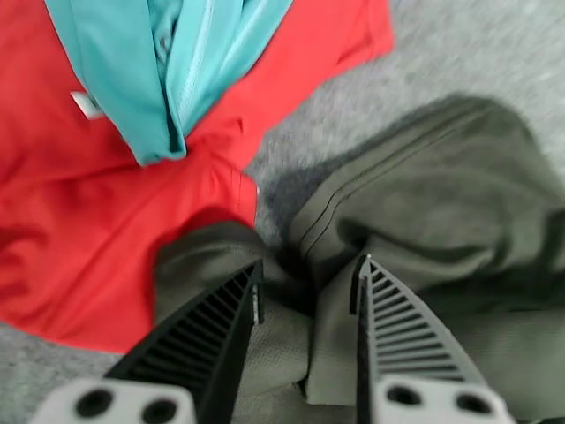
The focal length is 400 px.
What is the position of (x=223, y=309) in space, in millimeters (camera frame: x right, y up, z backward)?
(-14, -27, -107)

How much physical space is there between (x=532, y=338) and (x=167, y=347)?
0.150 m

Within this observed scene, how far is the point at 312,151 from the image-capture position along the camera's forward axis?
0.237 metres

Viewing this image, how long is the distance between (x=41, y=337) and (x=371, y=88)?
232 mm

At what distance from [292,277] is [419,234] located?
0.073 m

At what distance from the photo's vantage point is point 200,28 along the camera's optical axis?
20.5 centimetres

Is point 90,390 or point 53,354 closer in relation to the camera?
point 90,390

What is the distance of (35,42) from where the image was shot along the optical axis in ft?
0.724

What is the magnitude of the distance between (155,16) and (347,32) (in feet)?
0.353

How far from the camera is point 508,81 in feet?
0.808

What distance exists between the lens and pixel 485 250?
0.220 metres

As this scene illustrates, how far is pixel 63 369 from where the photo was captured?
208mm

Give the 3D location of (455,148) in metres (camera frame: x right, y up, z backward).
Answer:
(0.105, 0.035, -0.233)

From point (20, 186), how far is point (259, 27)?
0.499 feet

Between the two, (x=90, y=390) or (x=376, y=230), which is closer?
(x=90, y=390)

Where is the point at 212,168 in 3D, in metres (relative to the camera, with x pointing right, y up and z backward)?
(-0.034, 0.022, -0.216)

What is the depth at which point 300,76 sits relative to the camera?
226 mm

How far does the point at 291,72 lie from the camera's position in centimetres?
22.4

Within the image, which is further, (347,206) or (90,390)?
(347,206)

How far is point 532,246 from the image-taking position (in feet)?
0.733

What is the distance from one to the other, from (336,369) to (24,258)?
0.536ft
